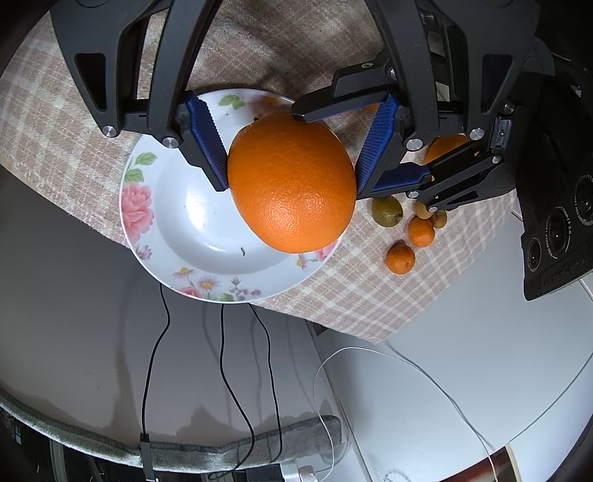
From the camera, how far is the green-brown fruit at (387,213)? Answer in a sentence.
Relative to the camera, the green-brown fruit at (387,213) sits at a depth of 0.204 m.
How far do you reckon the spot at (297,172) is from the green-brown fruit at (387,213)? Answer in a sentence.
The green-brown fruit at (387,213) lies at a distance from the spot at (297,172) of about 0.145 m.
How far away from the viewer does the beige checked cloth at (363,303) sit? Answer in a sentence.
The z-distance from the camera to the beige checked cloth at (363,303) is 0.336 m.
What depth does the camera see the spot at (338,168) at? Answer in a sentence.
The spot at (338,168) lies at roughly 0.095 m from the camera.
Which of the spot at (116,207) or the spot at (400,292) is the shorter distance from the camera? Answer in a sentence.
Comparing how far the spot at (116,207) and the spot at (400,292) are from the camera, the nearer is the spot at (116,207).
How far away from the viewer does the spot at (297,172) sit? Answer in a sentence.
Judging by eye, the spot at (297,172) is 0.089 m from the camera.
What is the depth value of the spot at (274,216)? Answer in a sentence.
The range from the camera to the spot at (274,216) is 0.097 m.
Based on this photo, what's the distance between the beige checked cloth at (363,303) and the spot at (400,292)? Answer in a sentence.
The distance separating the beige checked cloth at (363,303) and the spot at (400,292) is roughly 0.075 m.
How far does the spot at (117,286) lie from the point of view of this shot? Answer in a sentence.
Along the camera's viewing axis, the spot at (117,286) is 0.294 m out.
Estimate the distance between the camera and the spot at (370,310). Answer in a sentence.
The distance from the camera to the spot at (370,310) is 0.356 m.
